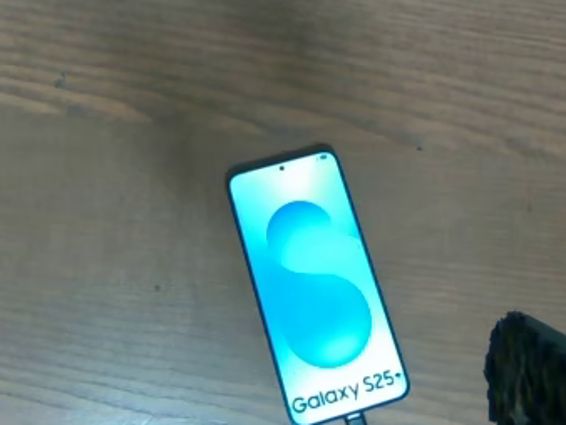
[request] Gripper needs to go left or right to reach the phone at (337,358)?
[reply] right
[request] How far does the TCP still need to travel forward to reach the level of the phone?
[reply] ~16.6 centimetres
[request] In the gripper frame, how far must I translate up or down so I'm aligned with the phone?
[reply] down by 18.0 centimetres
